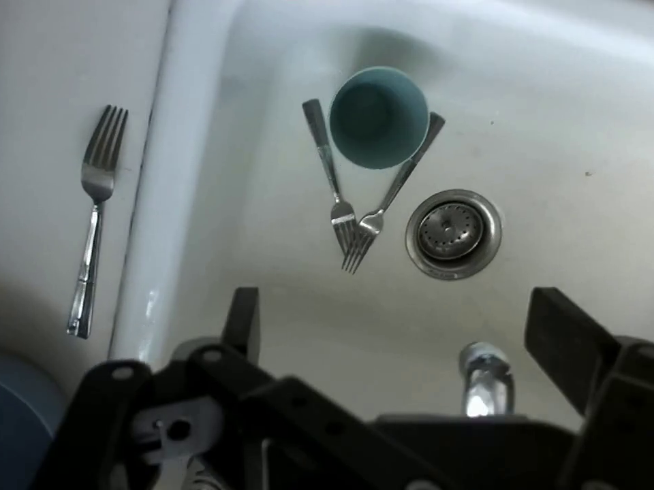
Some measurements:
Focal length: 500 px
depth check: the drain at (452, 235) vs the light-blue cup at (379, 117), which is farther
drain

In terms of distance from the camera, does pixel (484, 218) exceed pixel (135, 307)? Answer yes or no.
yes

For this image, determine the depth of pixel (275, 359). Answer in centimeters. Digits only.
56.8

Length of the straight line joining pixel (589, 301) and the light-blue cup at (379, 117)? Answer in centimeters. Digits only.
34.8

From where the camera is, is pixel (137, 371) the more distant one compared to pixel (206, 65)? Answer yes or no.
no

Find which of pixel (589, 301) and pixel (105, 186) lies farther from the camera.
pixel (589, 301)

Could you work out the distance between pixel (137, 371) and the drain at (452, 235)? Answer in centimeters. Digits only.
55.6

